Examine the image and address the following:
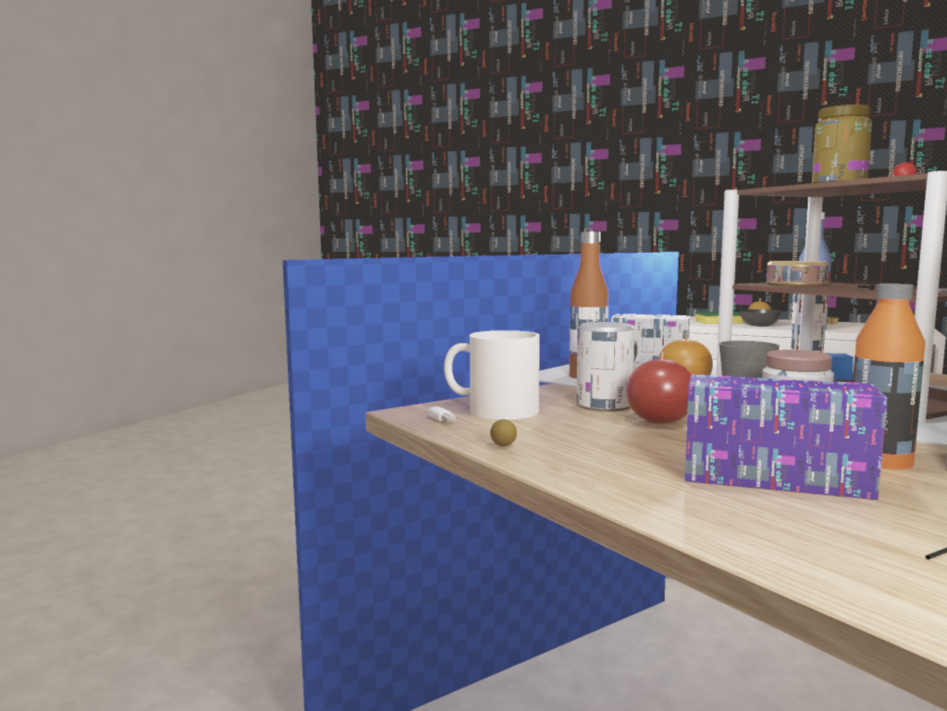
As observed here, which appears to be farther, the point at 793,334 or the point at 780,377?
the point at 793,334

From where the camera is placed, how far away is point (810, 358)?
749 millimetres

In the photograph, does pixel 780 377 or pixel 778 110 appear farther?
pixel 778 110

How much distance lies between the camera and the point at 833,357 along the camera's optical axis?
1077 millimetres

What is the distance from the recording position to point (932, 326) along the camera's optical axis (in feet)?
2.704

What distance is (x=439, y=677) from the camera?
136.3 centimetres

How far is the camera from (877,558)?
1.617 feet

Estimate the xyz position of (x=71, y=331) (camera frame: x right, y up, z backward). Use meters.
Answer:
(-1.791, 0.105, -3.154)

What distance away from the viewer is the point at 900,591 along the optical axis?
447 millimetres

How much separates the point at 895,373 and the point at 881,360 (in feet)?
0.055

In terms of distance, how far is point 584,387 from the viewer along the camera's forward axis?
0.930 metres

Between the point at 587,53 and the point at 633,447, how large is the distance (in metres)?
3.476

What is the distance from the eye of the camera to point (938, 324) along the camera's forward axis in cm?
325.2

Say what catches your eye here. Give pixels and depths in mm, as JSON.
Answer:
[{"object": "ball", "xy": [503, 432], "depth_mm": 754}, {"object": "plug", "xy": [441, 415], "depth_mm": 870}]

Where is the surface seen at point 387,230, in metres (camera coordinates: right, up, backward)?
(-0.545, 0.783, -4.456)

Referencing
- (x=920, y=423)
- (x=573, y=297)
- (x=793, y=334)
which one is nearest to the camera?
(x=920, y=423)

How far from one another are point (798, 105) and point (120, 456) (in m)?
3.443

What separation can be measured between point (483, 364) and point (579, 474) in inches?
9.82
